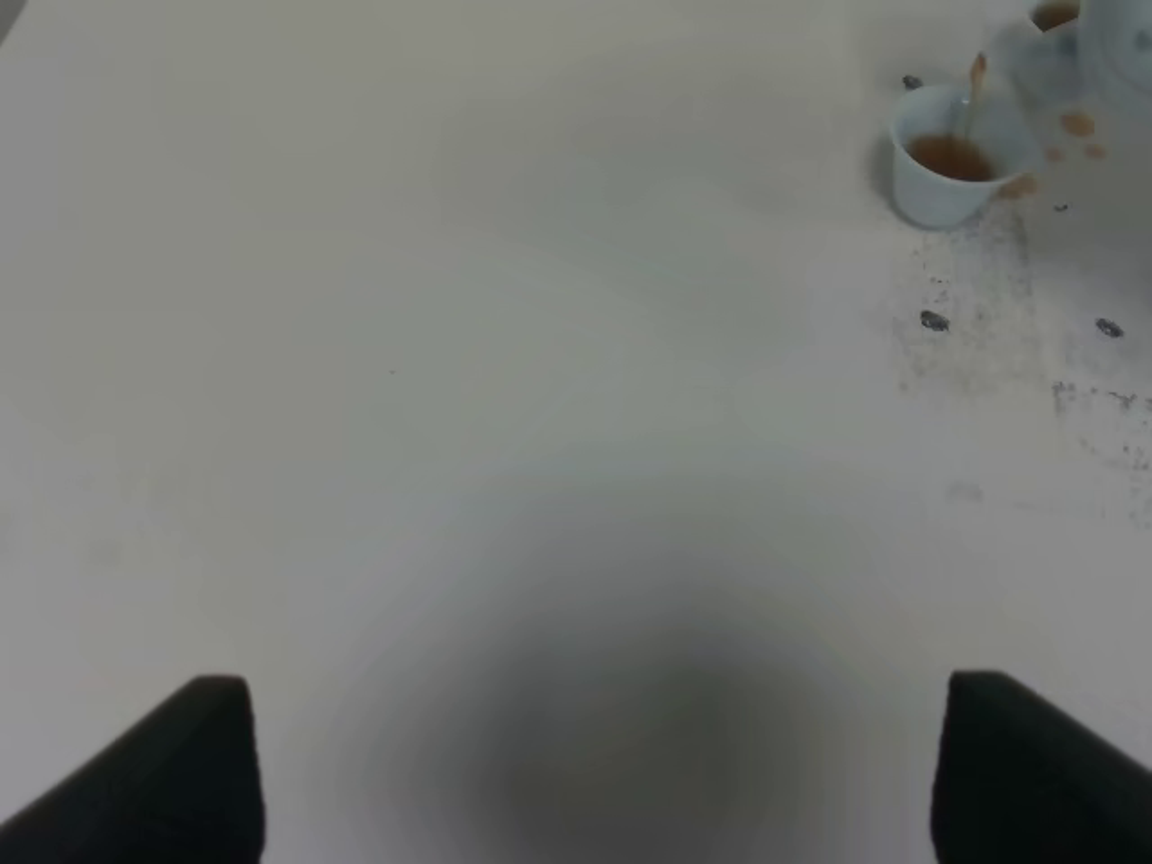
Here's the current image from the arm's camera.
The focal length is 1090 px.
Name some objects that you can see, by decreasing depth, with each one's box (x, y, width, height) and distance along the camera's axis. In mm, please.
1. white plastic cup: [1012, 20, 73, 86]; 499 mm
2. white plastic cup: [889, 85, 151, 144]; 449 mm

